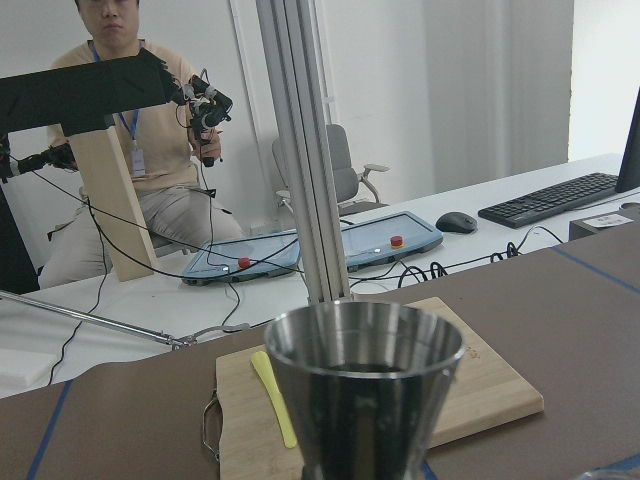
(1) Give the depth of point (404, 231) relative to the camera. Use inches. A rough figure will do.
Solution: 46 inches
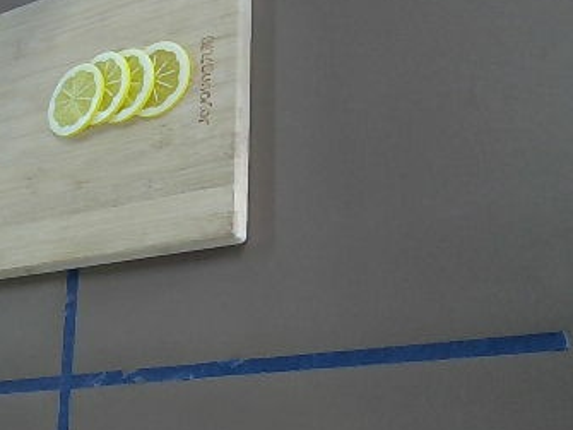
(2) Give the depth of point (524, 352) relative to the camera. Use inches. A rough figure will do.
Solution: 17 inches
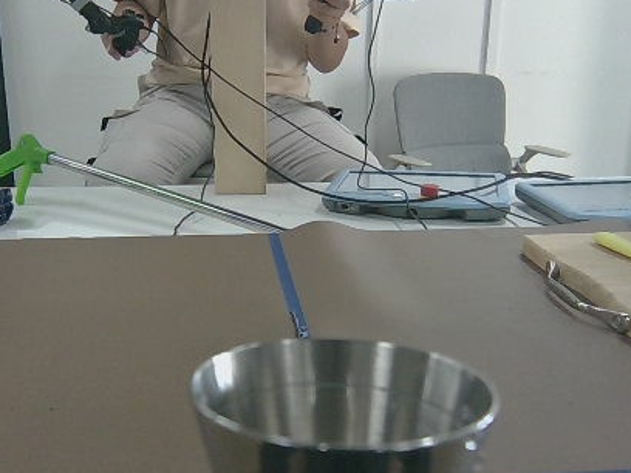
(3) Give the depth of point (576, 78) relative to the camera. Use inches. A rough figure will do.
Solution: 108 inches
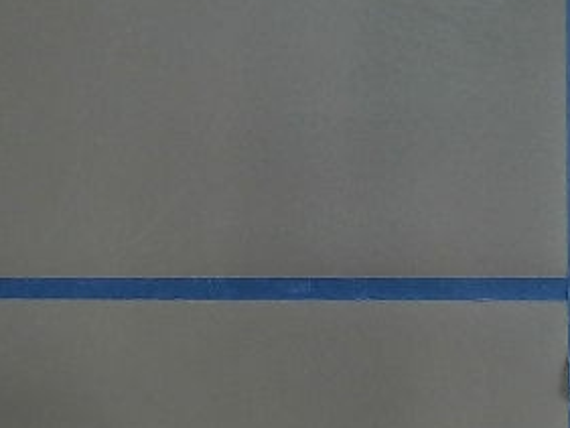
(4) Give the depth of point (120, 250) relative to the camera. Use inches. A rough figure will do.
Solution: 17 inches
